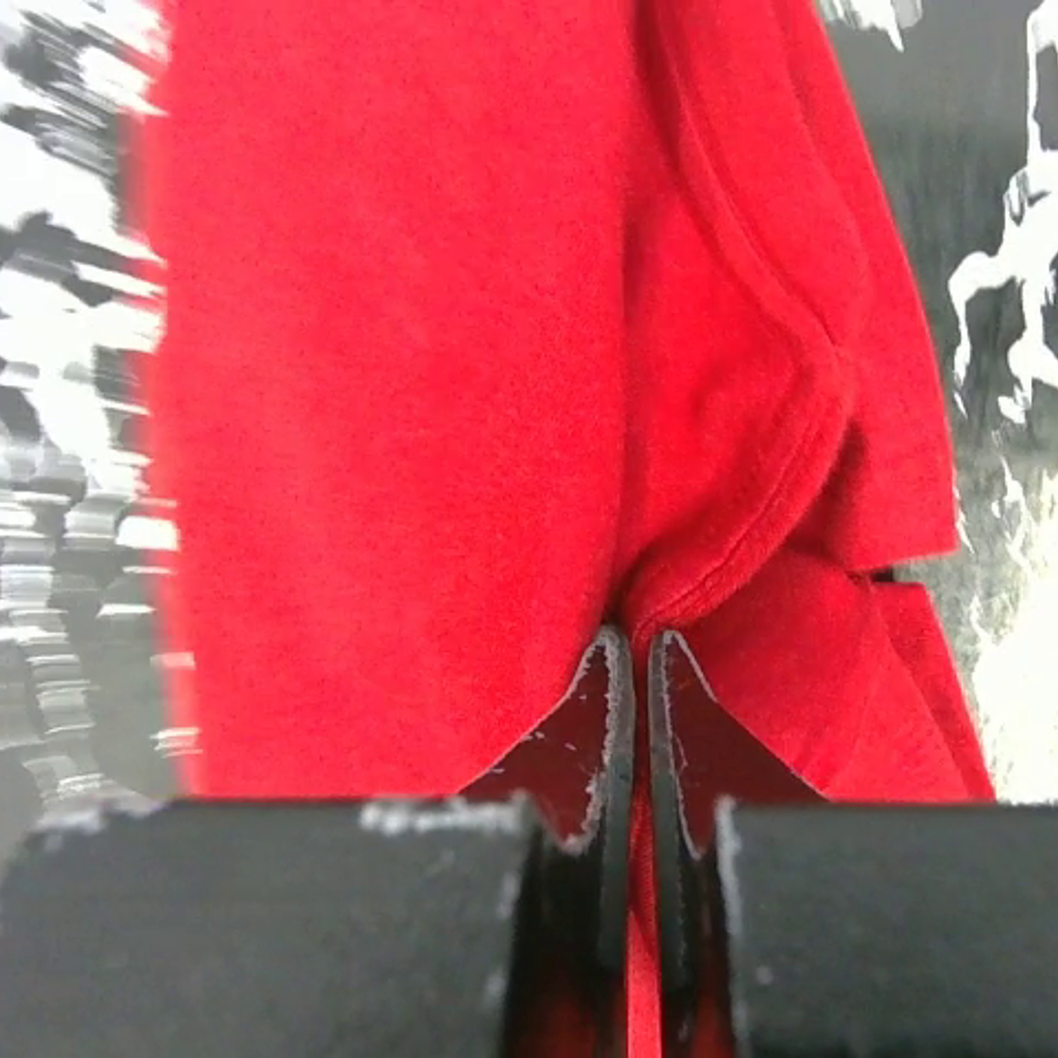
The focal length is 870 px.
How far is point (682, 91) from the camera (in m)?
0.17
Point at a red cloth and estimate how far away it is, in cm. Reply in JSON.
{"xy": [547, 347], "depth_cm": 16.8}
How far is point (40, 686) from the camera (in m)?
0.21
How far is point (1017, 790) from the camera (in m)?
0.21
